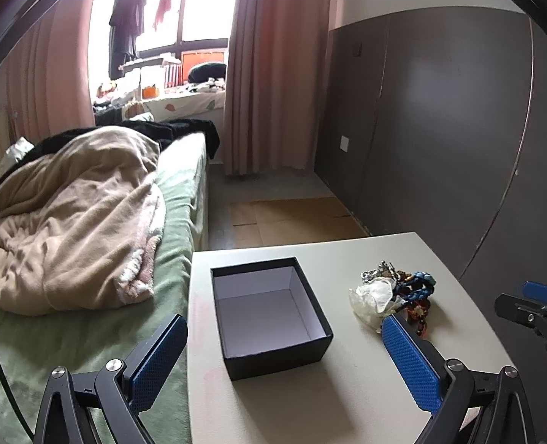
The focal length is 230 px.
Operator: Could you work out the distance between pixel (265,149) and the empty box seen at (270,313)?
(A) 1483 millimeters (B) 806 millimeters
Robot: A
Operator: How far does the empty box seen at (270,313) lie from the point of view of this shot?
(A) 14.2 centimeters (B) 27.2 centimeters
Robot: B
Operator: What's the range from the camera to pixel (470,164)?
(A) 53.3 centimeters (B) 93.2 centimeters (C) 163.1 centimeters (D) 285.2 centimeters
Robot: A
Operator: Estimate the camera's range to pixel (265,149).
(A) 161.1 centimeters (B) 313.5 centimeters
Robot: A
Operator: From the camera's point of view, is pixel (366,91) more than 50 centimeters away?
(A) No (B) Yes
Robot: B
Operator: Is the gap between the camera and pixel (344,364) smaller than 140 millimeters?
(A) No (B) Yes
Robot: A
